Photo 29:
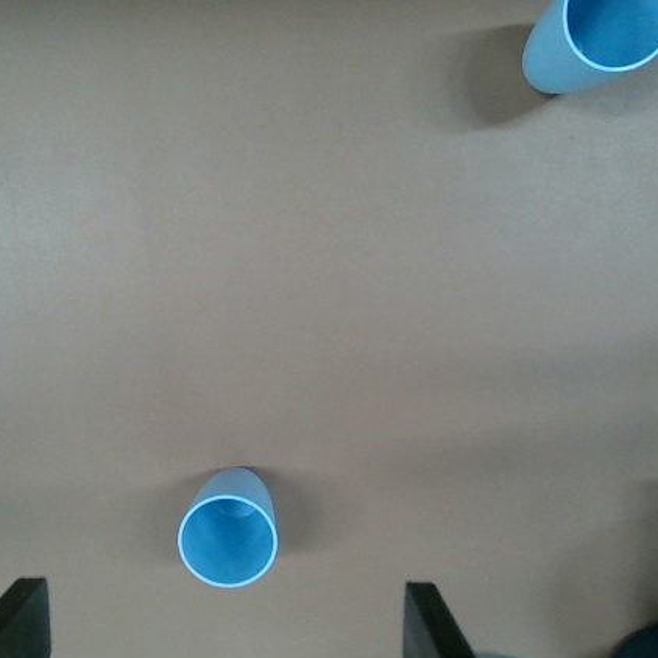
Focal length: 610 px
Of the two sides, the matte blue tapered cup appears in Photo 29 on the right.
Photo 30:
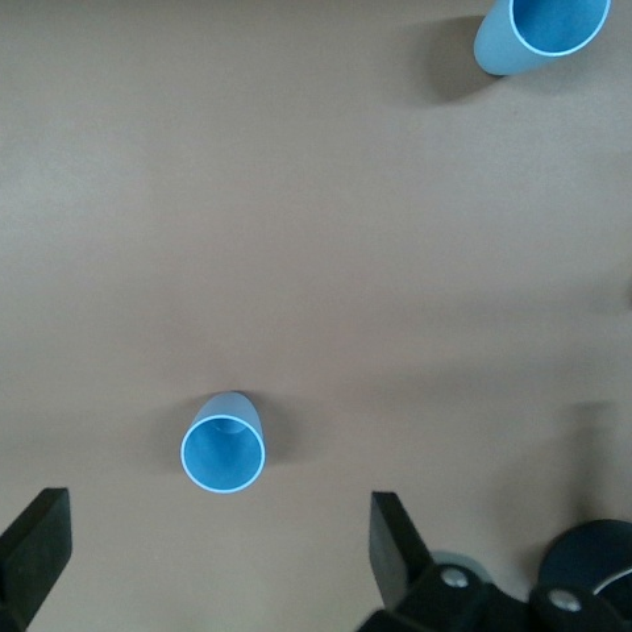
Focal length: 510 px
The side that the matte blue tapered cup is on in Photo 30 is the right.
